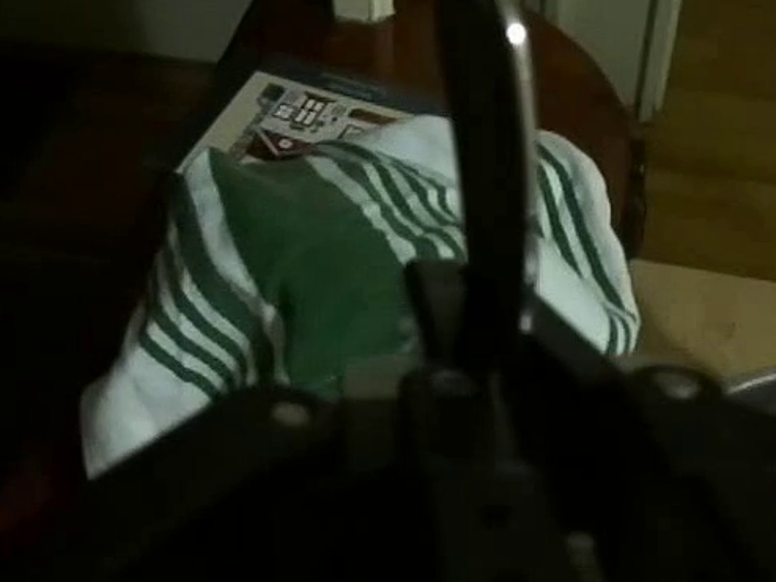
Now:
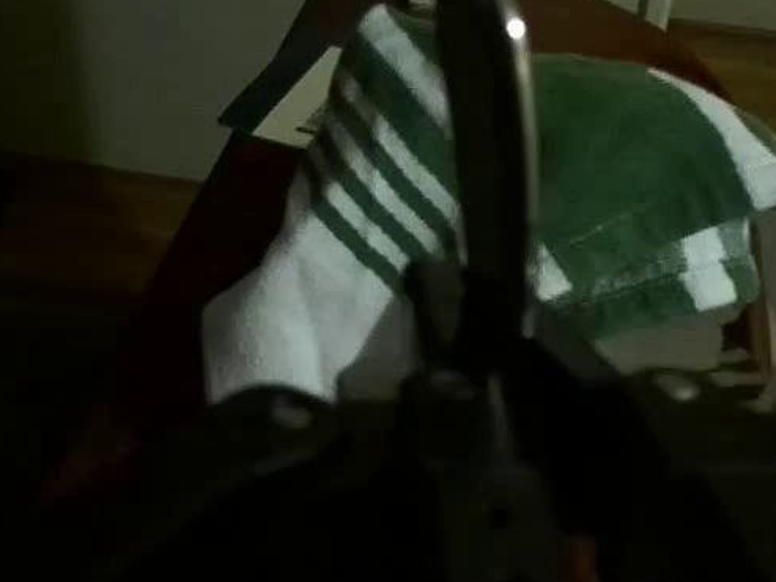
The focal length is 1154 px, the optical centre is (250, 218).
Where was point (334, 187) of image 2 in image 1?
[158, 322]
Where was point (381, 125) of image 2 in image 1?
[191, 274]
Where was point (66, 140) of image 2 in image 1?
[118, 33]
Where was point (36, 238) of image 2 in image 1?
[94, 133]
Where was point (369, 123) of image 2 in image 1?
[184, 269]
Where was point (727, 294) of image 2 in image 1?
hidden
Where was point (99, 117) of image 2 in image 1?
[147, 10]
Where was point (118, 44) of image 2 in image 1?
out of view
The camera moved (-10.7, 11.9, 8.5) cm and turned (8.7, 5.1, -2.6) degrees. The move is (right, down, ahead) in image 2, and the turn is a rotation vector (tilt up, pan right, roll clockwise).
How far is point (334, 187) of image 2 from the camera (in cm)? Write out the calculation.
Same point in image 1: (158, 322)
Lens distortion: small
With the camera's turn undone = (158, 322) rotated by (-8.7, -5.1, 2.6) degrees = (41, 498)
Parallax in y = 498 − 187 = 311 px
Pixels from centre = 498 − 218 = 280 px
Depth = (focal length × move down − pixels from centre × move ahead) / parallax = (1154 × 11.9 − 280 × 8.5) / 311 = (13732.6 − 2380) / 311 = 11352.6 / 311 = 36.5 cm
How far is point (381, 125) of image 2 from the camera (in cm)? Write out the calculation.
Same point in image 1: (191, 274)
Lens distortion: small
With the camera's turn undone = (191, 274) rotated by (-8.7, -5.1, 2.6) degrees = (78, 448)
Parallax in y = 448 − 125 = 323 px
Pixels from centre = 448 − 218 = 230 px
Depth = (focal length × move down − pixels from centre × move ahead) / parallax = (1154 × 11.9 − 230 × 8.5) / 323 = (13732.6 − 1955) / 323 = 11777.6 / 323 = 36.5 cm
